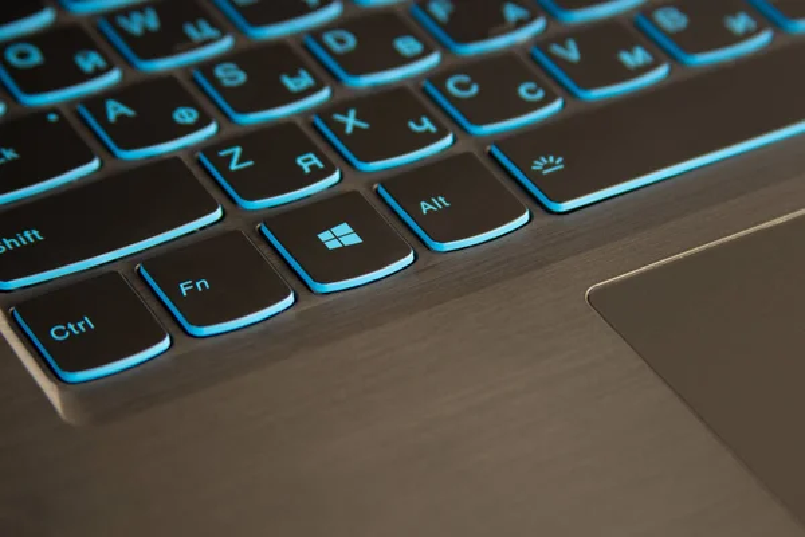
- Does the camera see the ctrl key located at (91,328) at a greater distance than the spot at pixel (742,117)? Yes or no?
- No.
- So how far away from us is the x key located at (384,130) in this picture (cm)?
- 21.7 centimetres.
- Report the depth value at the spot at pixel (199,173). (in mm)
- 212 millimetres.
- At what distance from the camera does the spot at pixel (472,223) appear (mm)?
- 208 millimetres.
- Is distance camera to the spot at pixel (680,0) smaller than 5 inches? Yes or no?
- No.
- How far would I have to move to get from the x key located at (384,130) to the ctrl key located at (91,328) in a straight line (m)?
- 0.047 metres.
